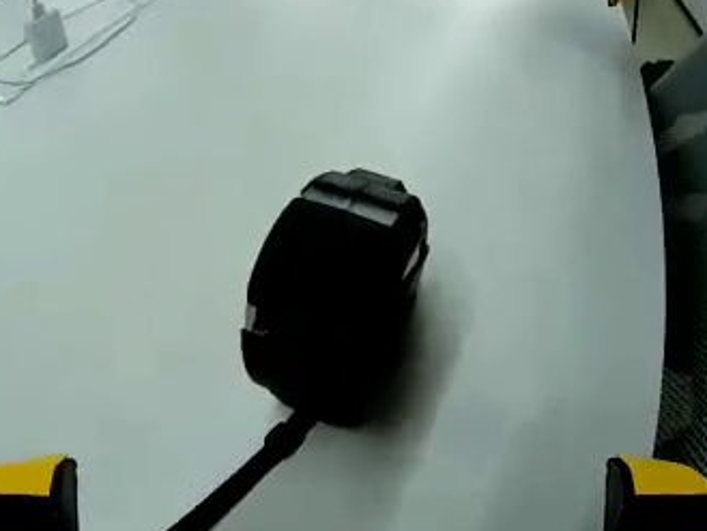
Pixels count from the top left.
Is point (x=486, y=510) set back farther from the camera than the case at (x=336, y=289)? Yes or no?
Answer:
yes
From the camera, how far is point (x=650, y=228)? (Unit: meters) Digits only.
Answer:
0.246
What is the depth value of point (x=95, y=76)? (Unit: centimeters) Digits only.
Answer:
36.5
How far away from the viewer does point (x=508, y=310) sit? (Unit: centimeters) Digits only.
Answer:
21.4
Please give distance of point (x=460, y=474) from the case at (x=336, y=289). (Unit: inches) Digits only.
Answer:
4.0
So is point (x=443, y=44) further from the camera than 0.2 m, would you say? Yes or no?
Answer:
yes
